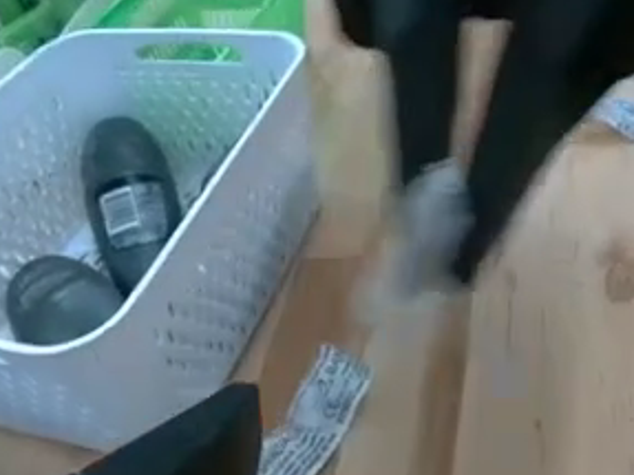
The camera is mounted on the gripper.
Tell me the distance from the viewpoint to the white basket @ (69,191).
401 millimeters.

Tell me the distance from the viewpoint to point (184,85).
382 millimeters.

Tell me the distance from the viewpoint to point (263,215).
321 millimeters.

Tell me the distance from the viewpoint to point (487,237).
118 millimeters.

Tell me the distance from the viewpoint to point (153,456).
80 millimeters.

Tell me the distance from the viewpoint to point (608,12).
117 millimeters.

